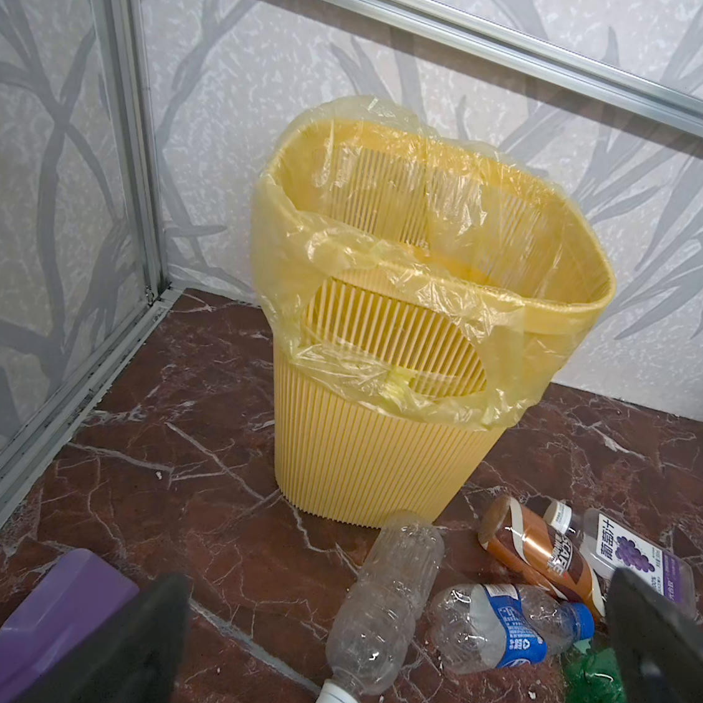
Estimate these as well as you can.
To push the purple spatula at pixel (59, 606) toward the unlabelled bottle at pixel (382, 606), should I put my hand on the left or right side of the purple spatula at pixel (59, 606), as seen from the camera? left
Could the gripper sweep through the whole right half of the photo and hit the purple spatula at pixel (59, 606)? no
